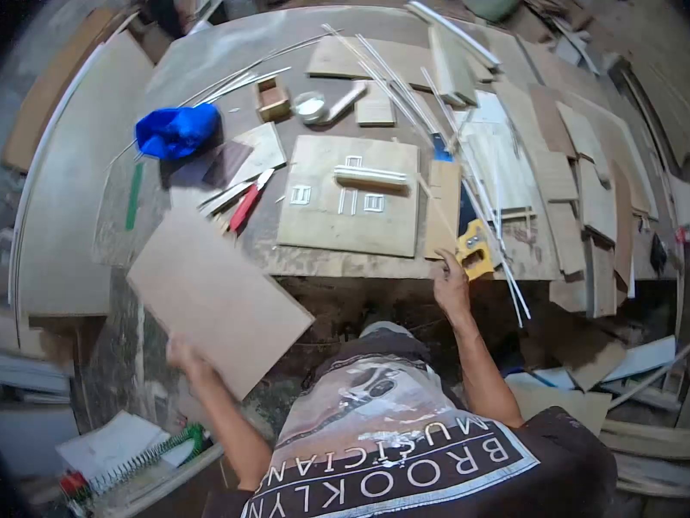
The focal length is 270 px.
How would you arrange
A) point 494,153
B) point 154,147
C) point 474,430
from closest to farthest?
point 474,430
point 154,147
point 494,153

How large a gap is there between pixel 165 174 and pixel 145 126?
18.6 cm

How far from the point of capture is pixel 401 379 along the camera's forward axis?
12.60 inches

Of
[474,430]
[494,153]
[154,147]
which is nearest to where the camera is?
[474,430]

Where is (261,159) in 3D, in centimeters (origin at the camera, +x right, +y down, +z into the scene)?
(-23.0, -27.0, 66.5)

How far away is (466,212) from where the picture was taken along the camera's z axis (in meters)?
0.614

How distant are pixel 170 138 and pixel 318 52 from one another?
557 millimetres

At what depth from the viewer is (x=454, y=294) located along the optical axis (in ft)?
1.478

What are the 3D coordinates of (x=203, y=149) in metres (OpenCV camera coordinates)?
(-0.435, -0.334, 0.680)

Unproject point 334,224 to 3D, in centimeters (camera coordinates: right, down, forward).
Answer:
(-2.4, -8.3, 63.3)

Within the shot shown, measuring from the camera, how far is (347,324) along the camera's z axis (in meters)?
1.374

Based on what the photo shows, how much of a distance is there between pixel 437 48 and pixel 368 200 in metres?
0.676

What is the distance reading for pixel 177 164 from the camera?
67.4 cm

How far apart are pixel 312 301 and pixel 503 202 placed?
0.987m

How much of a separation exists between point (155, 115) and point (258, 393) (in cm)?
143.7

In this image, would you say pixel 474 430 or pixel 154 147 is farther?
pixel 154 147

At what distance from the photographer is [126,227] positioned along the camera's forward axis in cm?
66.4

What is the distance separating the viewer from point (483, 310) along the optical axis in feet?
4.498

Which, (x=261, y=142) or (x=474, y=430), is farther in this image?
(x=261, y=142)

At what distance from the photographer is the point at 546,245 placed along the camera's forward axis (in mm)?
612

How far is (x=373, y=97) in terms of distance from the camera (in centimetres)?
67.5

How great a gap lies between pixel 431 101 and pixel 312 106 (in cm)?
35.1
